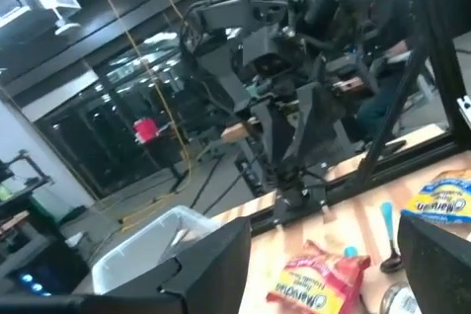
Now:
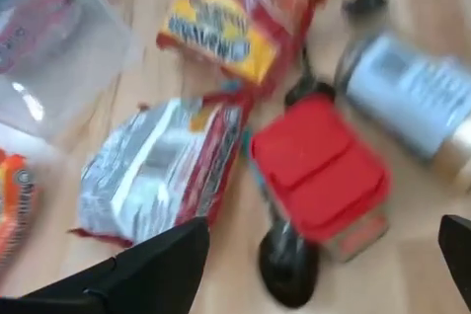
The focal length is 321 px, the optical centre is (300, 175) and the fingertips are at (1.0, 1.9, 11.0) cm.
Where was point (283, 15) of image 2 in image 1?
[345, 277]
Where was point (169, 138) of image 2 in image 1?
out of view
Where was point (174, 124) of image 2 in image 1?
out of view
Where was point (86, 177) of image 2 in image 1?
out of view
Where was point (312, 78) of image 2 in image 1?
out of view
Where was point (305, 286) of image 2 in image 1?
out of view
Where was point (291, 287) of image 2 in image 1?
out of view
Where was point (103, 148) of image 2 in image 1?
out of view
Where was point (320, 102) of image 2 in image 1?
out of view
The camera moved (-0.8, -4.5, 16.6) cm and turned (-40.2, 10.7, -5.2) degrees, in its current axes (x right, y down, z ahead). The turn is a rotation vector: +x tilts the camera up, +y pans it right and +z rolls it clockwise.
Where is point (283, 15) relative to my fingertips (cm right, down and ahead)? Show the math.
In image 1: (345, 277)
Lens distortion: small, but there's too little parallax to triangulate reliably
Depth by eye ≈ 25.5 cm
Right of the camera ≈ -1.3 cm
Down from the camera ≈ -12.9 cm
Offset = (right, down, depth) − fingertips = (-1.3, -12.9, 25.5) − (1.0, 1.9, 11.0) = (-2.3, -14.8, 14.5) cm
Between the fingers? no
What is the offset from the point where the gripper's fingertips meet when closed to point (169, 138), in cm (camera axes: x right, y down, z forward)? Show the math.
In image 1: out of view, so can't triangulate
Depth by eye ≈ 23.0 cm
Right of the camera = (x − centre x) × depth / focal length = (169 − 300) × 23.0 / 321 = -9.4 cm
Down from the camera = (y − centre y) × depth / focal length = (138 − 175) × 23.0 / 321 = -2.7 cm
Offset = (right, down, depth) − fingertips = (-9.4, -2.7, 23.0) − (1.0, 1.9, 11.0) = (-10.4, -4.6, 12.0) cm
Between the fingers? no
